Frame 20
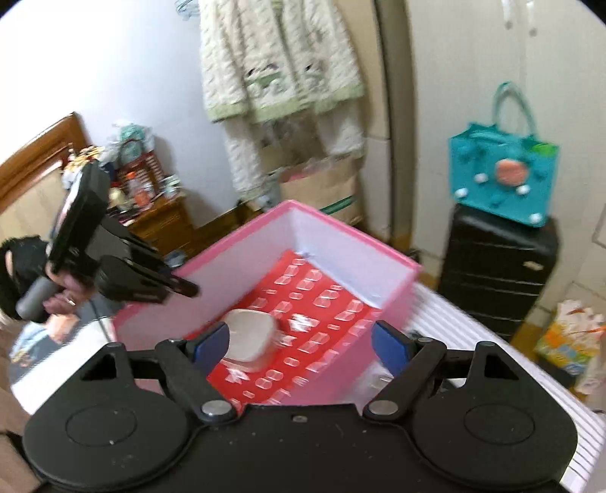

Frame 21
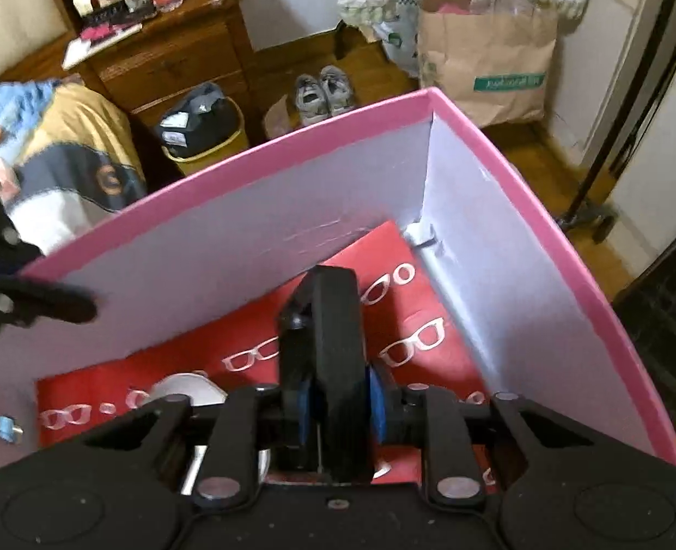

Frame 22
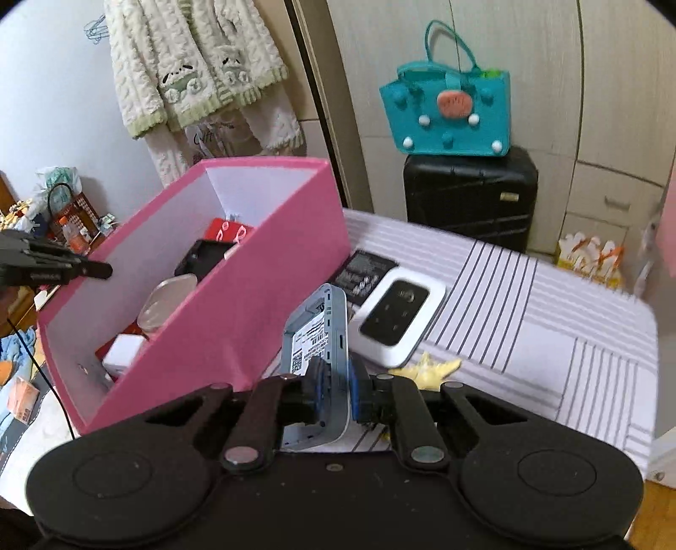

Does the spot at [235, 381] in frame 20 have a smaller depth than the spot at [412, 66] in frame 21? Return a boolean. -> True
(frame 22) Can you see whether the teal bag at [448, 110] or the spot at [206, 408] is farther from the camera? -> teal bag at [448, 110]
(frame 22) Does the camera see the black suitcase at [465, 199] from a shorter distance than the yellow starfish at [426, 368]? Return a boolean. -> False
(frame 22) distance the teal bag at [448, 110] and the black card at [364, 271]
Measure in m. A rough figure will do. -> 0.53
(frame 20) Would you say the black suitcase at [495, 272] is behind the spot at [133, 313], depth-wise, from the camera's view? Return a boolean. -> True
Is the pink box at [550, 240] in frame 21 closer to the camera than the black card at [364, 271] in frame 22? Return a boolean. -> True
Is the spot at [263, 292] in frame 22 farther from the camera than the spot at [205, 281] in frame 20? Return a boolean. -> False
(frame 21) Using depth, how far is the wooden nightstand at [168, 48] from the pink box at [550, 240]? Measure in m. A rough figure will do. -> 0.99
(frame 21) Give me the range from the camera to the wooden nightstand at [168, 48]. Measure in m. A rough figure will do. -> 0.81
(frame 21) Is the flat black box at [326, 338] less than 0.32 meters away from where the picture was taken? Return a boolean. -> True
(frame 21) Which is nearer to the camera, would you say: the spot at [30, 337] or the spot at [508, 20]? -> spot at [30, 337]
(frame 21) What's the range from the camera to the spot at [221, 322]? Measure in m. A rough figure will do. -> 0.22
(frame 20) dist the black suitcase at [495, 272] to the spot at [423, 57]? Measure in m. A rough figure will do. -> 0.68
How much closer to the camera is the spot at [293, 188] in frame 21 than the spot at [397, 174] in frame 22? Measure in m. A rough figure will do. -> 0.84
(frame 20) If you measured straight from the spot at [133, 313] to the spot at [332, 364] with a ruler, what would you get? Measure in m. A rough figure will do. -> 0.24
